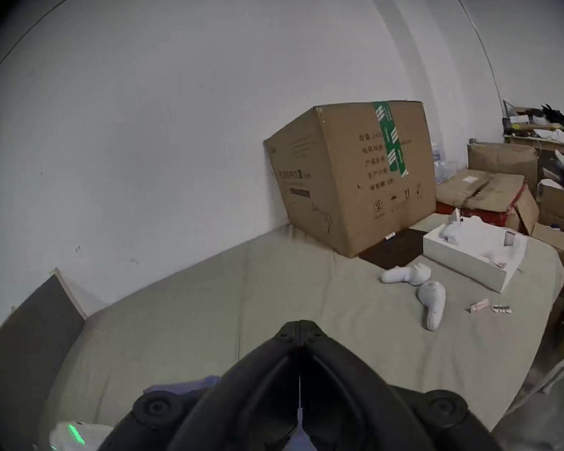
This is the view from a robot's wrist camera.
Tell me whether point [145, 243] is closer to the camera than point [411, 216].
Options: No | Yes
No
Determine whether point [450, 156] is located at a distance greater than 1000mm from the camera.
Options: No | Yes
Yes
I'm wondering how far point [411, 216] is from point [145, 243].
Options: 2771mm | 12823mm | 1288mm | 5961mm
1288mm
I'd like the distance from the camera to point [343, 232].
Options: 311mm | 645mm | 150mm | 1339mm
645mm
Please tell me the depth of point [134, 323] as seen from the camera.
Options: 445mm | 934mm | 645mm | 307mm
645mm
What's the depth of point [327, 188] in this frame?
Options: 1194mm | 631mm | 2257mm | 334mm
631mm
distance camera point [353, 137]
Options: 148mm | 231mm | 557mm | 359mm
557mm
